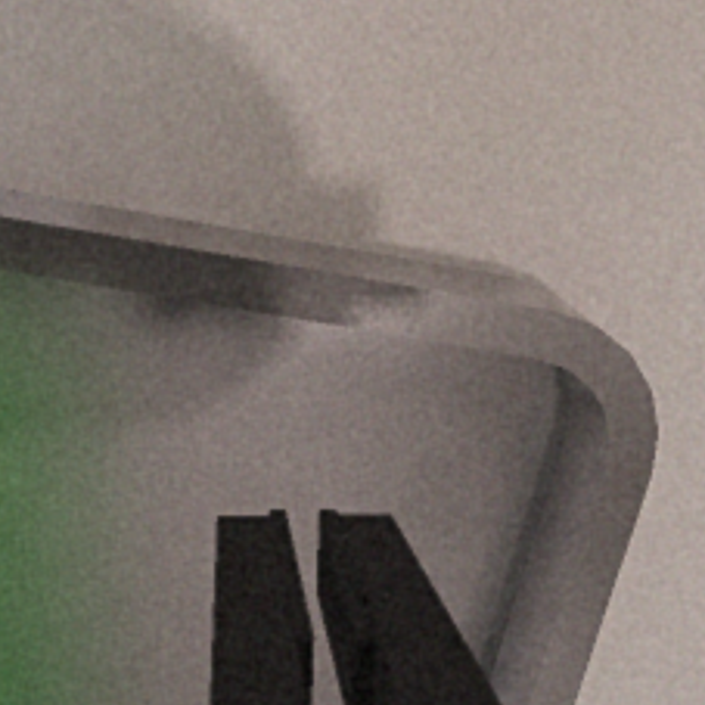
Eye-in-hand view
the depth at the spot at pixel (588, 97)? Reply in plain English. Answer: The z-distance from the camera to the spot at pixel (588, 97) is 18.4 cm.
How far back from the lens is the spot at pixel (613, 638)? Reply in plain English. Answer: In this image, the depth of the spot at pixel (613, 638) is roughly 22.3 cm.
How far does the spot at pixel (23, 355) lie from the point of view of this shot? Reply in plain English. Answer: The spot at pixel (23, 355) appears at a camera distance of 17.4 cm.
Along the viewing direction, how far away is the spot at pixel (545, 430)? Reply in plain English. Answer: The spot at pixel (545, 430) has a depth from the camera of 20.0 cm.
If I'm looking through this camera, how far away is the spot at pixel (427, 113)? Reply in plain English. Answer: Seen from the camera, the spot at pixel (427, 113) lies at a depth of 17.9 cm.
How far is the spot at pixel (588, 97) to the spot at pixel (613, 638)? Reply in plain English. Answer: Taking depth into account, the spot at pixel (588, 97) and the spot at pixel (613, 638) are 9.9 cm apart.
